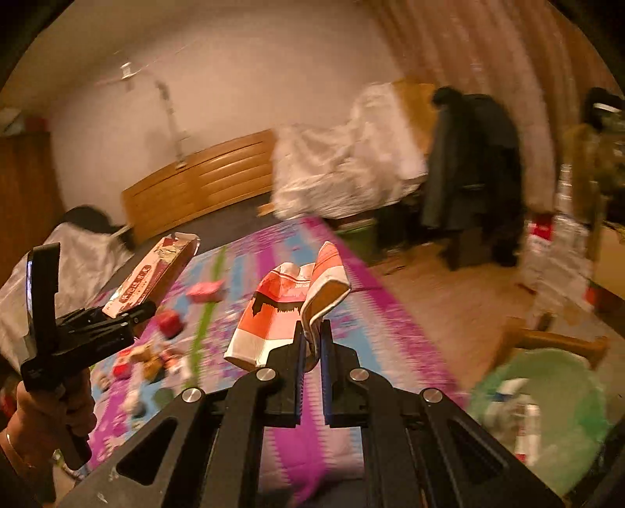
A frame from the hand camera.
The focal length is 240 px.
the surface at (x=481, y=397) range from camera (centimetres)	22
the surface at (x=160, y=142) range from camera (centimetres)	155
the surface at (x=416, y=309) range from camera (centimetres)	113
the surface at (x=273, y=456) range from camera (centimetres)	25
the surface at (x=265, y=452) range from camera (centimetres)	25
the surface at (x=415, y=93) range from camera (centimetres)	123
